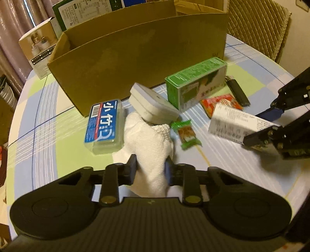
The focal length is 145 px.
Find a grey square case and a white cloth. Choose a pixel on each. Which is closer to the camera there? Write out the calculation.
Grey square case: pixel (153, 102), depth: about 17.6 cm
White cloth: pixel (149, 143), depth: about 14.3 cm
Depths: 14.3 < 17.6
Closer: white cloth
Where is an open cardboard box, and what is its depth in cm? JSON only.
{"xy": [139, 56], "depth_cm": 21.1}
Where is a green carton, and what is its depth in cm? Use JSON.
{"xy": [196, 83], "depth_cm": 20.2}
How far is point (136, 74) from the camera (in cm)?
23.6
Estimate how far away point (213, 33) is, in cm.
22.5
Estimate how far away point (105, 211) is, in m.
0.052
